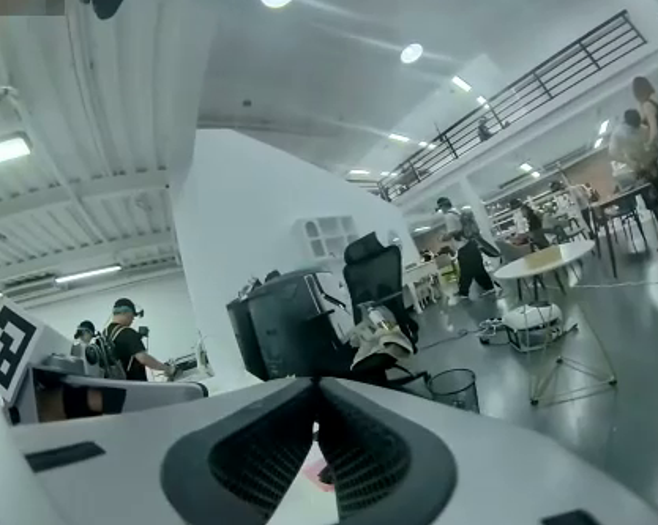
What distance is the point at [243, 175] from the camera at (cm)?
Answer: approx. 318.4 cm
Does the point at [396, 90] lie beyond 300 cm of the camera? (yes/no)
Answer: yes
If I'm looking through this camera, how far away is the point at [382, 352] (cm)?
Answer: approx. 121.4 cm
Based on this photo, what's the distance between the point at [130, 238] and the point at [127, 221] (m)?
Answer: approx. 0.603 m
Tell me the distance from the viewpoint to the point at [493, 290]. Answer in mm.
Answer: approx. 3348 mm
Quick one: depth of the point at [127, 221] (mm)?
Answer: approx. 2838 mm
